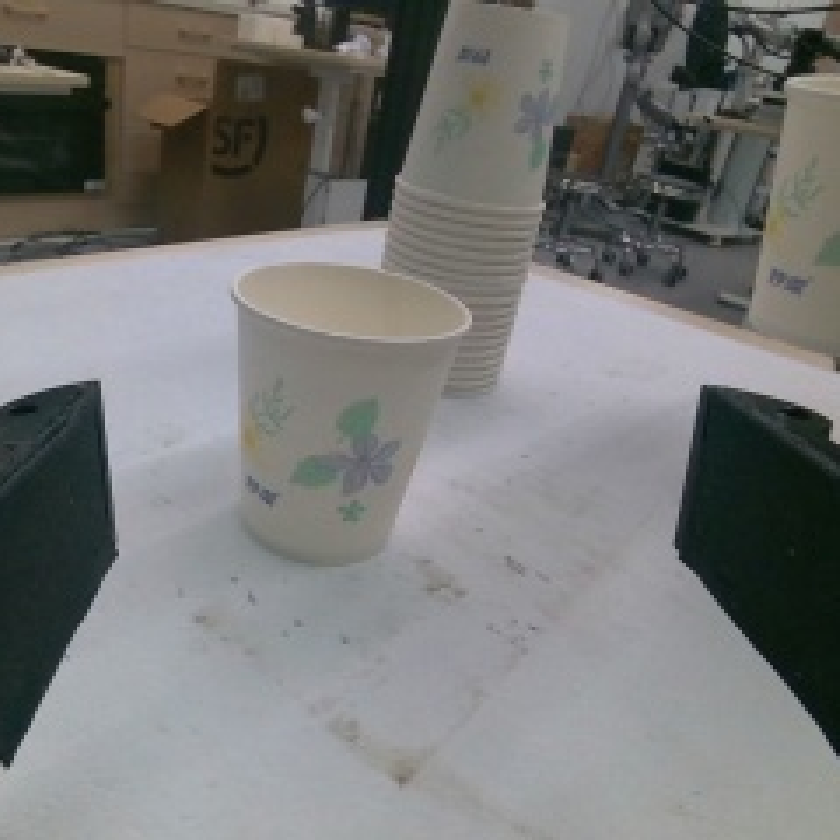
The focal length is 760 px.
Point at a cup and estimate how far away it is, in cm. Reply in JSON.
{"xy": [341, 467], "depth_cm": 22.4}
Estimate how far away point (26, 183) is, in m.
2.562
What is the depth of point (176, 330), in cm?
40.4
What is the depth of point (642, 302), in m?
0.604
